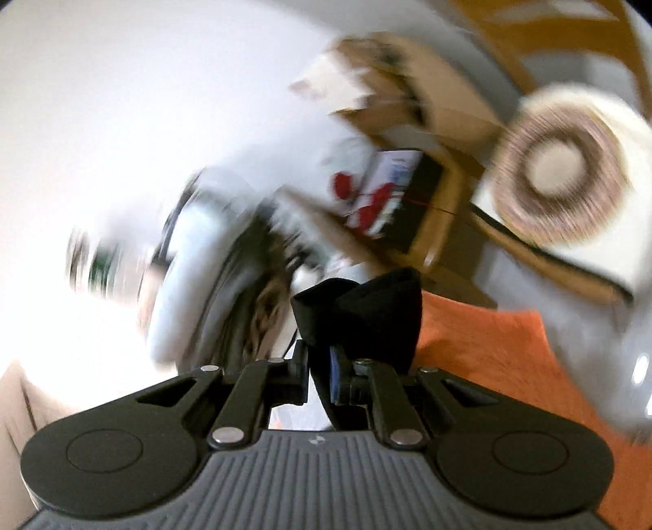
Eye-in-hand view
Query: Estimate the true distance between the spot at pixel (231, 271) and the spot at pixel (457, 119).
Result: About 0.566 m
Query: the depth at the spot at pixel (220, 108)?
Result: About 0.937 m
Query: From where this photo was taken, how far away is the spot at pixel (231, 271)?
Result: About 0.423 m
Query: Please report the distance between the lens and the spot at pixel (434, 43).
Result: About 0.683 m
Query: Ranking the spot at pixel (368, 177) and the spot at pixel (292, 241) by distance from the camera, which comes out farther?
Result: The spot at pixel (368, 177)
Query: Which of these two is further from the camera: the spot at pixel (135, 341), the spot at pixel (457, 119)?
Result: The spot at pixel (135, 341)
